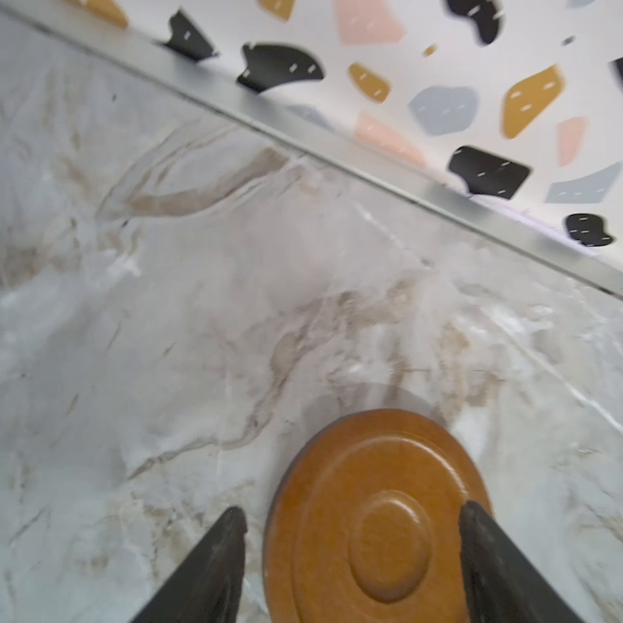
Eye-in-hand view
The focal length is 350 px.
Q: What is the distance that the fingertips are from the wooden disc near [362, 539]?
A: I'd put it at 2.5in.
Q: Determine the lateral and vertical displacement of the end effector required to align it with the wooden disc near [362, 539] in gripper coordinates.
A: It's 0.2in to the right and 2.2in down.
